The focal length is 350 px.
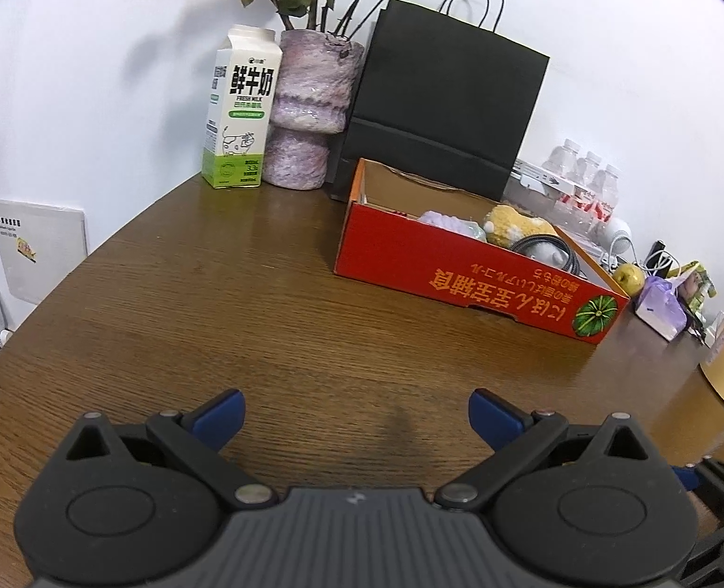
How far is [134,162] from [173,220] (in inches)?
14.94

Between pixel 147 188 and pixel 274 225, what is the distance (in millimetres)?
415

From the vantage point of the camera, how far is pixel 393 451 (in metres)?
0.176

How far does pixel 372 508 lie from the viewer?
0.180 ft

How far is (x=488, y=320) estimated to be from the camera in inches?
12.68

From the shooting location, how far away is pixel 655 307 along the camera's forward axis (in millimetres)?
464

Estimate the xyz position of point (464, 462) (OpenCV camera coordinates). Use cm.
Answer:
(6.0, 9.7, 18.0)

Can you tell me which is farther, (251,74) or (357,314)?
(251,74)

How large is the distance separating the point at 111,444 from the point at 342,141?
507mm

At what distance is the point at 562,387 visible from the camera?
26.2 centimetres

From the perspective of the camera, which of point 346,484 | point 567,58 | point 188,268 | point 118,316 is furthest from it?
point 567,58

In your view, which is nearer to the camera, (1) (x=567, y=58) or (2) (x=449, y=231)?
(2) (x=449, y=231)

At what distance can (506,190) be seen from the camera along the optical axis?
518mm

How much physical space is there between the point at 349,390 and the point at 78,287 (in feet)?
0.729

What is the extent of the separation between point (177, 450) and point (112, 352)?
0.481 ft

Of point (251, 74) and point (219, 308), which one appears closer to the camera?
point (219, 308)

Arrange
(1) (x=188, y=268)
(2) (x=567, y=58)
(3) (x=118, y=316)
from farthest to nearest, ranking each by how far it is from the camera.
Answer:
(2) (x=567, y=58) > (1) (x=188, y=268) > (3) (x=118, y=316)

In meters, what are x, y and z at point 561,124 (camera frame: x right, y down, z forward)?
(0.383, -0.329, 0.537)

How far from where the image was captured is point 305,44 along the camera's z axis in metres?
0.374

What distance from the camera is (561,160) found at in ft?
1.791

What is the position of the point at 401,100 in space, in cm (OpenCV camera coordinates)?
(5.6, -27.1, 43.6)

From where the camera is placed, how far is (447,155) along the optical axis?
0.472 metres

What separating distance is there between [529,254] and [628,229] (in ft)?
1.456
